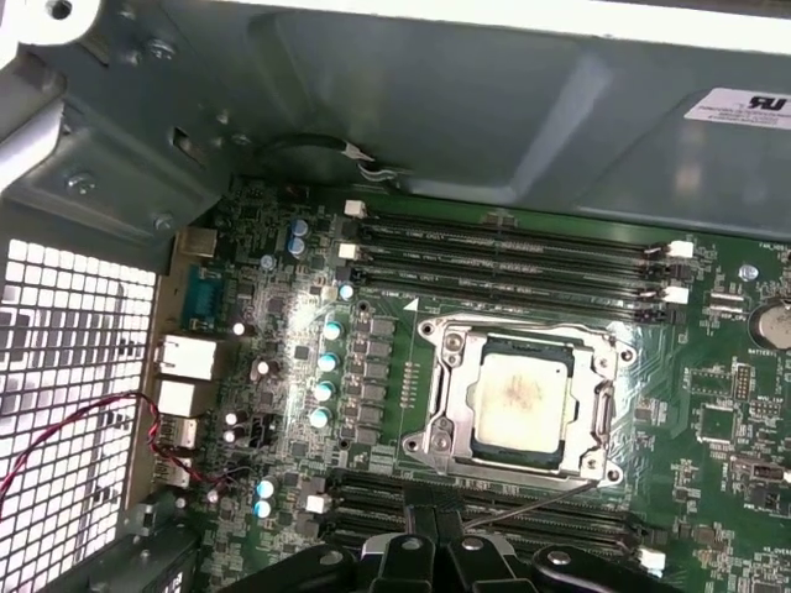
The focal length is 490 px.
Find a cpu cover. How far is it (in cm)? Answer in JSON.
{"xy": [448, 393], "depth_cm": 22.7}
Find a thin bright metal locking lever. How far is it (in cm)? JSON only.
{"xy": [528, 507], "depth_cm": 22.1}
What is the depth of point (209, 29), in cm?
12.4
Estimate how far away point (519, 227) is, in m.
0.23
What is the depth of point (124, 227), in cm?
16.7
